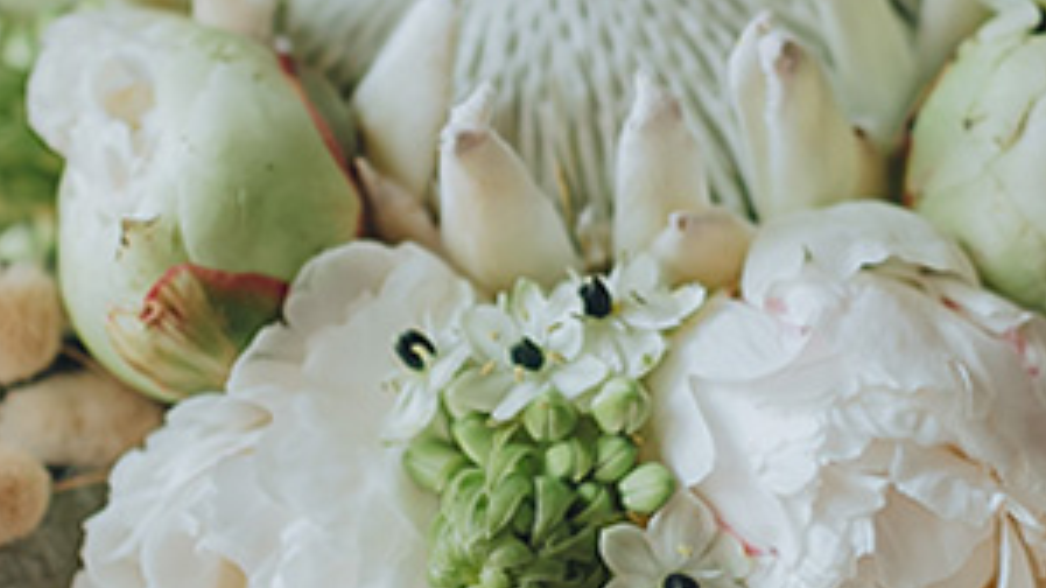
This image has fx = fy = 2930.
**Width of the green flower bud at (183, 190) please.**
5.1 centimetres

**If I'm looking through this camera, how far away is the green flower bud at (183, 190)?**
50.5 centimetres

